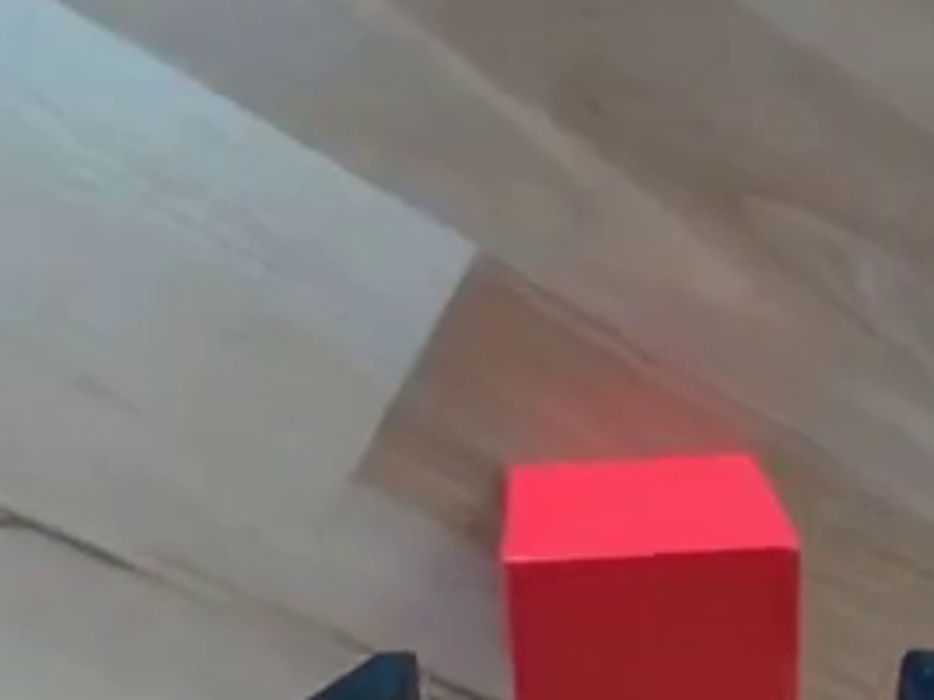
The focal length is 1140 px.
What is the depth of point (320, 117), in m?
0.13
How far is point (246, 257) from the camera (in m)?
0.13
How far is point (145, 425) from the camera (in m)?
0.14
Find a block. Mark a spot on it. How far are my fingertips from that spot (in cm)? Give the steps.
Where the fingertips would meet: pixel (675, 696), depth ~ 10.9 cm
Block: pixel (648, 540), depth ~ 11.6 cm
Forward = object depth - fingertip depth = 11.6 - 10.9 = 0.7 cm
Right of the fingertips ~ -0.2 cm
Down from the fingertips ~ -1.5 cm
Straight-line distance = sqrt(forward**2 + right**2 + down**2) = sqrt(0.7**2 + (-0.2)**2 + (-1.5)**2) = 1.7 cm
